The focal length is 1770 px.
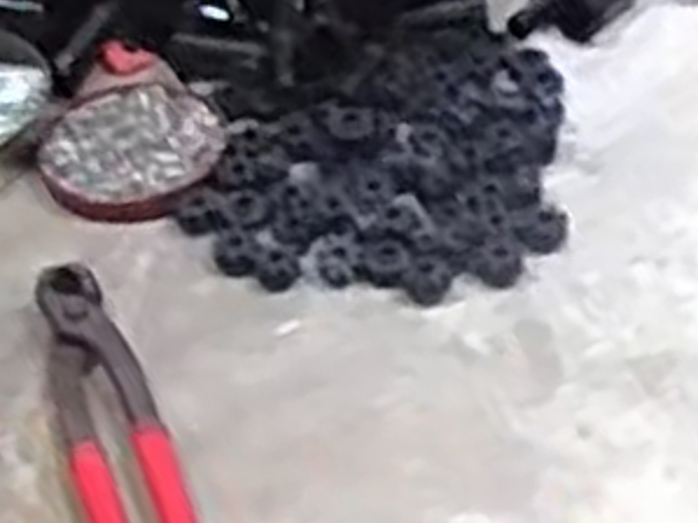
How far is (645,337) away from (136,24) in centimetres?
28.1

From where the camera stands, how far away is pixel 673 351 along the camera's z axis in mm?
671

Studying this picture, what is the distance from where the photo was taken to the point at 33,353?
67.5 centimetres

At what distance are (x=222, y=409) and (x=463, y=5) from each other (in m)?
0.25

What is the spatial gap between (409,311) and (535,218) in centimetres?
6.8

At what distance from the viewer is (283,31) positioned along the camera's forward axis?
0.79 m

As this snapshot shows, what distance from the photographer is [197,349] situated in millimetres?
681

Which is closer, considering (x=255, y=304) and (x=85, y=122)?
(x=255, y=304)

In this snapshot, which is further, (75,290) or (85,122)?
(85,122)

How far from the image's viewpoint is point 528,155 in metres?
0.75

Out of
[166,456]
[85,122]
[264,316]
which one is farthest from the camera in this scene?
[85,122]

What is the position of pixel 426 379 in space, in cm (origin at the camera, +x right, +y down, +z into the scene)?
(2.9, 4.4, 66.5)

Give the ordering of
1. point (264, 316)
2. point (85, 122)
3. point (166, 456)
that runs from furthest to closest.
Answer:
1. point (85, 122)
2. point (264, 316)
3. point (166, 456)

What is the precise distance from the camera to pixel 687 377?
0.66m

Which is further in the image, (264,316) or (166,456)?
(264,316)

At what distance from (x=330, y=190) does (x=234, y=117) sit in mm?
67

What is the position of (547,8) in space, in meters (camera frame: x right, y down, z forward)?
(0.091, -0.116, 0.820)

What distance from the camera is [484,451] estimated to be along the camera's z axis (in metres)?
0.64

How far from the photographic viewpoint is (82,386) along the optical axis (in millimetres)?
663

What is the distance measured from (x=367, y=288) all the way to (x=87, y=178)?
136mm

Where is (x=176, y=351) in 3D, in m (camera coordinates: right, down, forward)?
(-0.066, 0.035, 0.679)

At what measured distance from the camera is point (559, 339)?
0.68 m

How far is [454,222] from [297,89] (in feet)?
0.34
